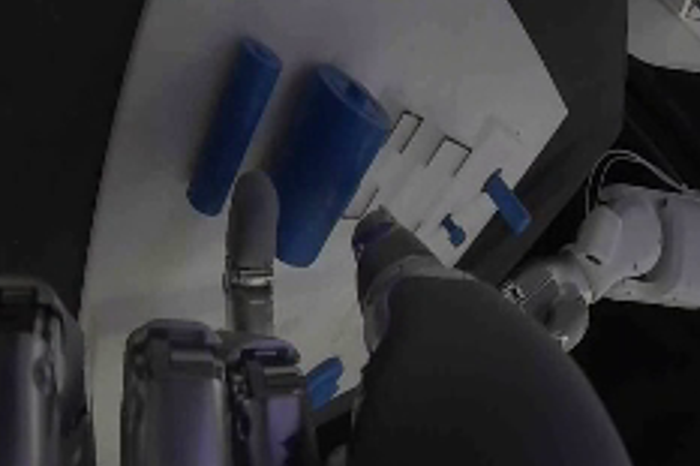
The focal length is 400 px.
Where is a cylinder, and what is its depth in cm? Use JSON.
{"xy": [337, 127], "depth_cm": 13.2}
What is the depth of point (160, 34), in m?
0.099
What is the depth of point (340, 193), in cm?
14.8
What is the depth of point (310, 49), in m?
0.133
